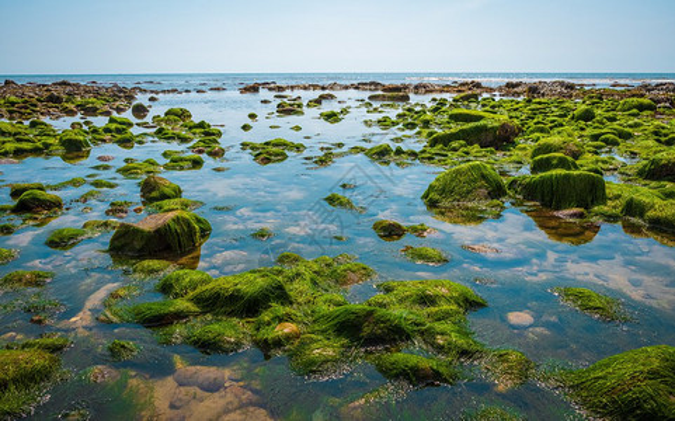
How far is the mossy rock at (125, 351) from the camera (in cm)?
401.2
